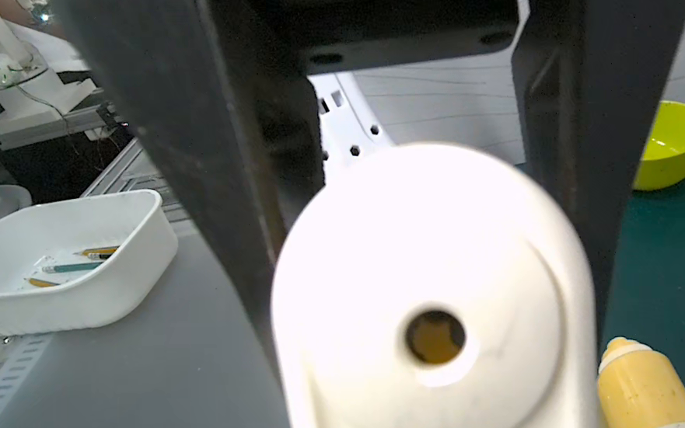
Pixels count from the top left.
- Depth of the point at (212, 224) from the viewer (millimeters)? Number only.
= 92
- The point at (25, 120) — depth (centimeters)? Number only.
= 118.3
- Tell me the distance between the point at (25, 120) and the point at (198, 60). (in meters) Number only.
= 1.240
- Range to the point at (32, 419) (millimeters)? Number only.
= 534
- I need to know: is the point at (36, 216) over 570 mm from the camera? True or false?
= True
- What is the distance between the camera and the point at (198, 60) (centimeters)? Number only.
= 8.5
